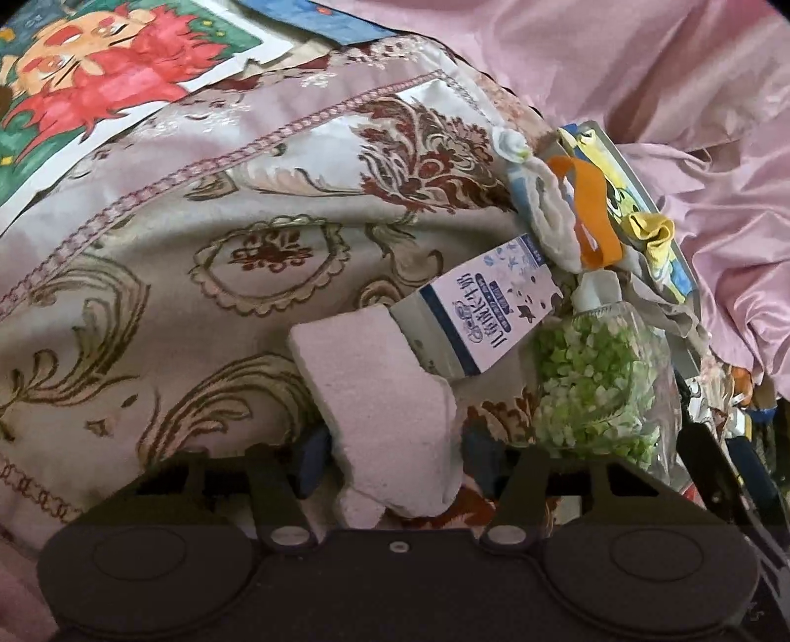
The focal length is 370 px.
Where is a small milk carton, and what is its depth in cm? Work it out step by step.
Pixel: (489, 311)
Edges: (456, 266), (506, 354)
Apparent size = √((506 − 456)² + (354 − 266)²) = 101 px
Real size ≈ 5.3 cm
Distance = focal length × real size / apparent size = 370 × 5.3 / 101 = 19.4 cm
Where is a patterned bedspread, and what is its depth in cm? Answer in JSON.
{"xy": [207, 257], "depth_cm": 14.1}
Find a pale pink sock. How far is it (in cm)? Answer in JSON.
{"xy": [380, 405], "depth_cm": 13.6}
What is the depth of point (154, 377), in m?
0.117
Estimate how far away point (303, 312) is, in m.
0.162
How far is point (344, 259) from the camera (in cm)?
18.2
